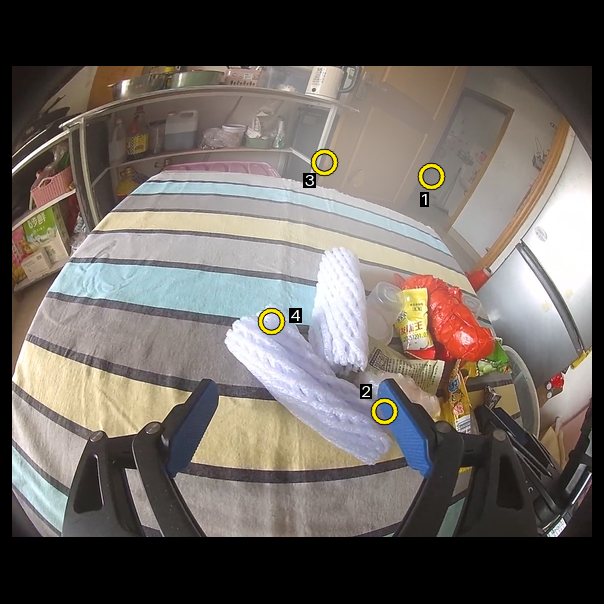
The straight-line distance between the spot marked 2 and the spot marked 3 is 124 centimeters.
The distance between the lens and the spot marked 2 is 10 centimeters.
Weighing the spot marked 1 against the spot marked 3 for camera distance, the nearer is the spot marked 3.
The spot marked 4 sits 13 centimeters from the camera.
